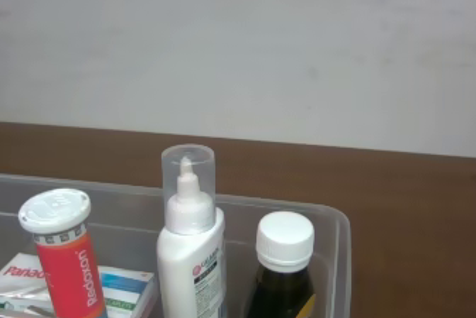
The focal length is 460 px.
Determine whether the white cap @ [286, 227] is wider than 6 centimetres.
no
